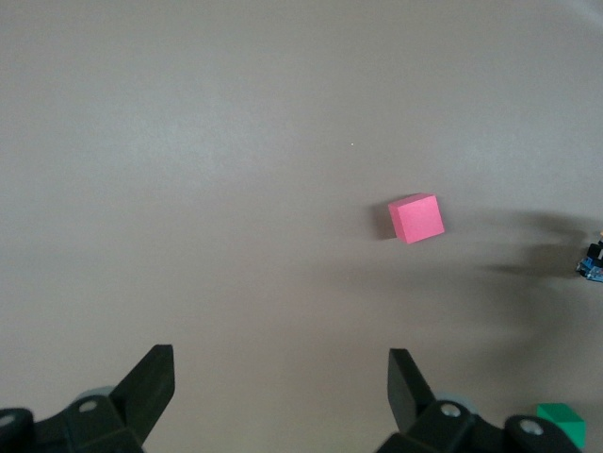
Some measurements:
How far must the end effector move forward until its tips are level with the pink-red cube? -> 388 mm.
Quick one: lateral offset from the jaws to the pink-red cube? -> Right: 176 mm.
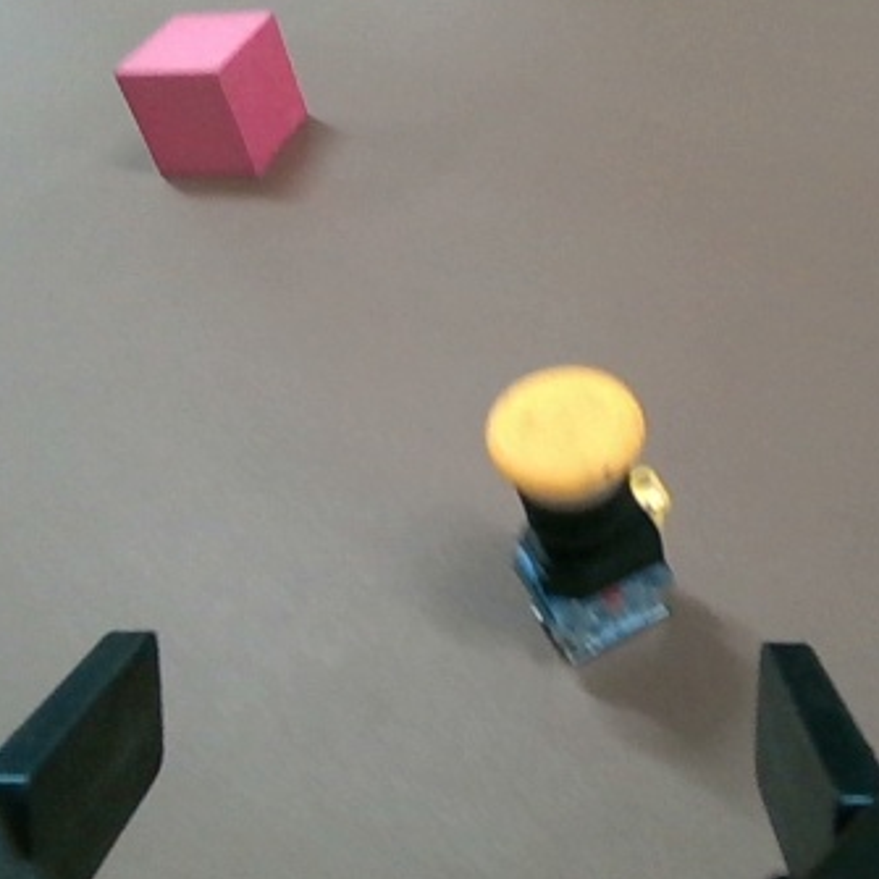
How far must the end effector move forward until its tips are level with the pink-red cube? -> 319 mm.
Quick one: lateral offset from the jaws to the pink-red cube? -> Left: 136 mm.
